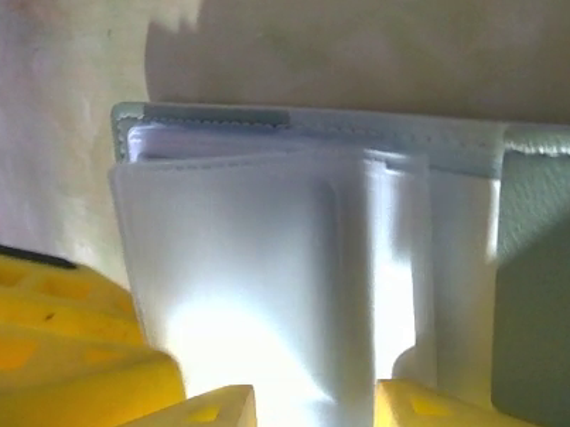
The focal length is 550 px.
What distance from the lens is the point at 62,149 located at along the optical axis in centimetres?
18.5

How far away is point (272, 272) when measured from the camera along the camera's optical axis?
0.334 feet

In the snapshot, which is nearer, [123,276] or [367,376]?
[367,376]

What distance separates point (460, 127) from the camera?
0.254ft

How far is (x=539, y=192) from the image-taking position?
67 mm

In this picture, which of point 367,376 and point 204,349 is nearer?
point 367,376

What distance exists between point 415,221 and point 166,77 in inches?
2.96

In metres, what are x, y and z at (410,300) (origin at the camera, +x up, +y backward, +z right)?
(-0.014, -0.087, 0.020)

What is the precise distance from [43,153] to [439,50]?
161 millimetres

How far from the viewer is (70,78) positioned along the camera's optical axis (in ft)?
0.551

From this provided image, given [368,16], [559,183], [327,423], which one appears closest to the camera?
[559,183]

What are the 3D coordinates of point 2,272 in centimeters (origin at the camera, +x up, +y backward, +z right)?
(-1.2, -11.8, -6.0)

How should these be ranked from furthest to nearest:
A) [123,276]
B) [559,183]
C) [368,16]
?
[123,276] → [368,16] → [559,183]

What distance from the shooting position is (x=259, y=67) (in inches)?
4.20

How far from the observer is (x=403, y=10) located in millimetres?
81

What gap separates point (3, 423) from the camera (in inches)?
2.93

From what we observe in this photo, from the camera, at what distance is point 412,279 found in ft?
0.282

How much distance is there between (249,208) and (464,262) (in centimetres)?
4.0

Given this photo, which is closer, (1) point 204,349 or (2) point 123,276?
(1) point 204,349

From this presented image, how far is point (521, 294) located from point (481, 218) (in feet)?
0.038

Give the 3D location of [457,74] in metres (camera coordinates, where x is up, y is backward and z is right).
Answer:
(0.020, -0.077, 0.025)

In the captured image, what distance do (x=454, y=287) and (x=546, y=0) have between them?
4.1 cm

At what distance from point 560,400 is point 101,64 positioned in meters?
0.135
